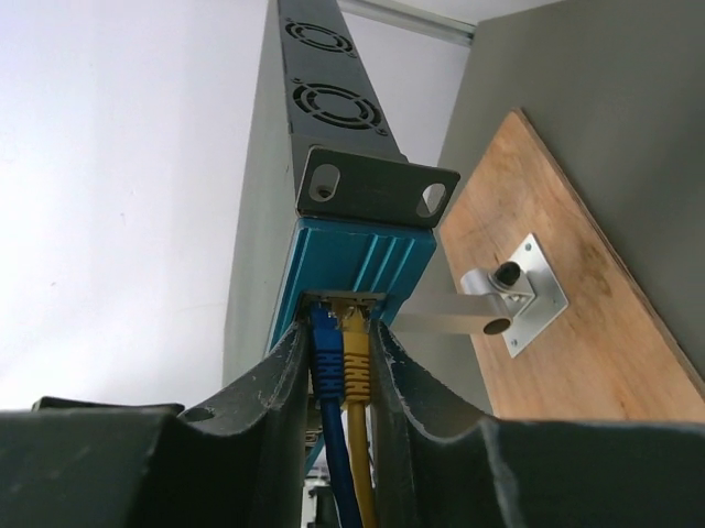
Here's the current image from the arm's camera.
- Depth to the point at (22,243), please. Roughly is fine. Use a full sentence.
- The distance between the lens and the point at (22,243) is 0.74 m.
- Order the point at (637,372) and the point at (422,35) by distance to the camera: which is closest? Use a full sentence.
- Out of the point at (637,372) and the point at (422,35), closest to the camera is the point at (637,372).
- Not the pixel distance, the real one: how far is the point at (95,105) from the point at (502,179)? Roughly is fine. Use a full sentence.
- The Euclidean distance from the point at (95,105) to the point at (502,179) measures 0.63 m.
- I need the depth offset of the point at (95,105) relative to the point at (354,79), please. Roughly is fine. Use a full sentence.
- Subtracting the depth of the point at (354,79) from that of the point at (95,105) gives 0.48 m.
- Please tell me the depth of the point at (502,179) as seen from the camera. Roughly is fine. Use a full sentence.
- The depth of the point at (502,179) is 0.54 m.
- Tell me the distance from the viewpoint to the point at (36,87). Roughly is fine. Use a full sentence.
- The point at (36,87) sits 0.65 m from the camera.
